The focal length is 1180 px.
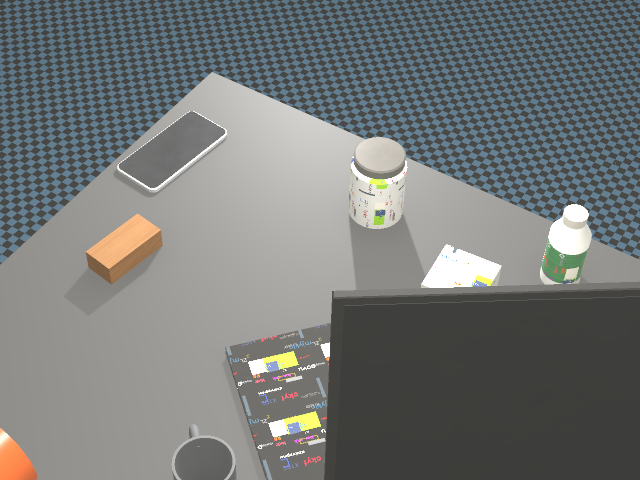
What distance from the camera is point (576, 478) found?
1.110 meters

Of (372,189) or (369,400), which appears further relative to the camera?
(372,189)

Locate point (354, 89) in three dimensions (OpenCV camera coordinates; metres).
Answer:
(0.085, -0.370, 2.912)

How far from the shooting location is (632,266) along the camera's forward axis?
1.550m

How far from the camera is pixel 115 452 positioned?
1344 mm

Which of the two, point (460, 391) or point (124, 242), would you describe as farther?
point (124, 242)

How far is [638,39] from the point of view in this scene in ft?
10.070

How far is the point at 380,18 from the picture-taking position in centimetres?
310.7

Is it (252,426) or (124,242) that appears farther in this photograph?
(124,242)

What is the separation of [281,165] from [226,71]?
4.378 ft

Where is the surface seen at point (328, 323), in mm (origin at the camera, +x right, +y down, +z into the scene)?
(11, 103, 1464)

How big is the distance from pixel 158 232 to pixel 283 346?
0.236 m

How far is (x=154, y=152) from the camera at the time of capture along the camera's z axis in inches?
65.55

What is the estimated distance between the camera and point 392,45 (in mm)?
3032

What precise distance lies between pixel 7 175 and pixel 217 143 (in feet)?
3.766

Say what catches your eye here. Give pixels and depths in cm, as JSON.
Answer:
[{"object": "jar", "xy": [377, 183], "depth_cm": 151.6}, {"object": "block", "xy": [124, 248], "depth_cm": 151.2}]

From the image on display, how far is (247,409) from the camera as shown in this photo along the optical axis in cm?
137.5

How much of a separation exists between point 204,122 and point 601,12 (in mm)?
1756
